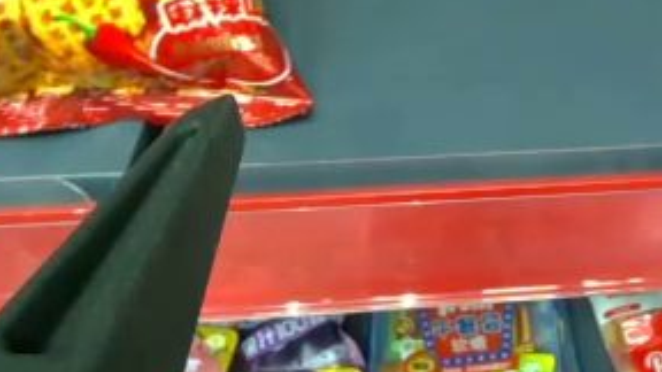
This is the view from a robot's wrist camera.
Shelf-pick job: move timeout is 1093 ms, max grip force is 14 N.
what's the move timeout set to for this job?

The move timeout is 1093 ms.

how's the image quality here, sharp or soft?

Soft and a bit blurry

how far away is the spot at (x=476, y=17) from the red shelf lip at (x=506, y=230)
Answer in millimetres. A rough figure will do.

101

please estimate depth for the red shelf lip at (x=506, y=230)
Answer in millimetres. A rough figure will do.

234

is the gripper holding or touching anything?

Doesn't look to be holding anything; can't tell if it's touching the bag

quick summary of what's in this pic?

A dark gripper finger in front of a grey store shelf with a red front edge, with a red and yellow snack bag on it and colorful packages below.

